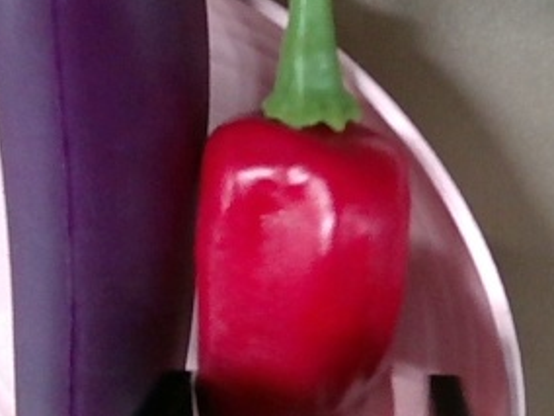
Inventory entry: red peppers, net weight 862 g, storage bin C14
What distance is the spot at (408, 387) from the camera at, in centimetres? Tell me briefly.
17.9 cm from the camera.
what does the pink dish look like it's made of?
Probably plastic or ceramic
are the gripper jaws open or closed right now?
Open, tips apart
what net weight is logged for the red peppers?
The logged net weight is 862 g.
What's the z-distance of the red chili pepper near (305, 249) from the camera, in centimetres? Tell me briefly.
13.0 cm.
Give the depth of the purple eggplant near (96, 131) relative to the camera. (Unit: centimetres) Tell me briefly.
Approximately 12.9 cm.
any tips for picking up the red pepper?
Grip it gently around the body and avoid pulling on the stem.
